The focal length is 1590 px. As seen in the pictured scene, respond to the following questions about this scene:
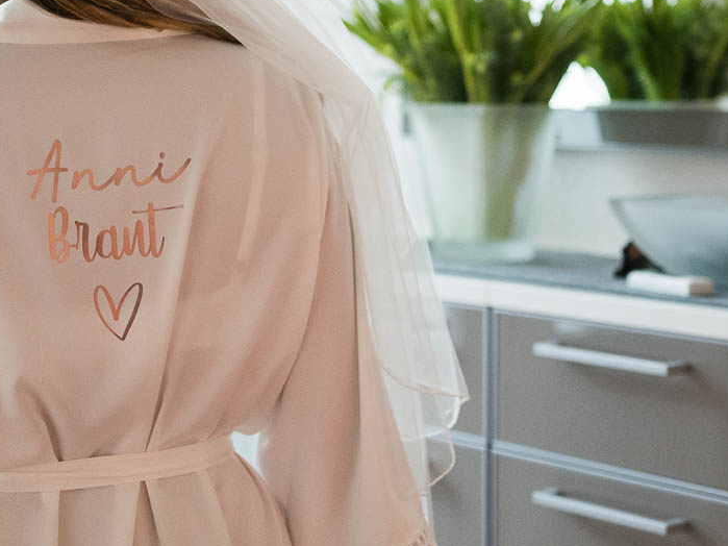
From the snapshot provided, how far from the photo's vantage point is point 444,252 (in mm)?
2441

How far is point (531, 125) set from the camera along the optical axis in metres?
2.39

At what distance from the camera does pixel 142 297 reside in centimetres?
134

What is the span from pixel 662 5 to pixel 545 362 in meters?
0.63

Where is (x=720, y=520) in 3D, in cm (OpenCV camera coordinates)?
(42, 29, 187)

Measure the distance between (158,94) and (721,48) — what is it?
1.20 m

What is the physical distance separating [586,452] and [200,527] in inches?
29.9

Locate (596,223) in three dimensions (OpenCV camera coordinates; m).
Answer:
(0.37, -0.08, 2.54)

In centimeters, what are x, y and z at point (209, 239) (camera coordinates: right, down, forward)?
(-13, -3, 136)

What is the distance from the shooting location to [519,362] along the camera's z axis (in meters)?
2.11

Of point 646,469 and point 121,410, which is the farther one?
point 646,469

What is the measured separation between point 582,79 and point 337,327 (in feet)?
3.82

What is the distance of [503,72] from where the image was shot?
2.37 metres

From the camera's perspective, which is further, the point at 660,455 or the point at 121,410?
the point at 660,455

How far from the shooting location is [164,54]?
4.45ft

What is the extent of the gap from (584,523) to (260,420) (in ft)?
2.24

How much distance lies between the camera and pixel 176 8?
4.55 feet

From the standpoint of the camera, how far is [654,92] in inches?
94.3

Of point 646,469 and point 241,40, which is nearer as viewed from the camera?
point 241,40

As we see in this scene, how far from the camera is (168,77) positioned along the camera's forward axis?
53.1 inches

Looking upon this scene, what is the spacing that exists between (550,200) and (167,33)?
132 centimetres
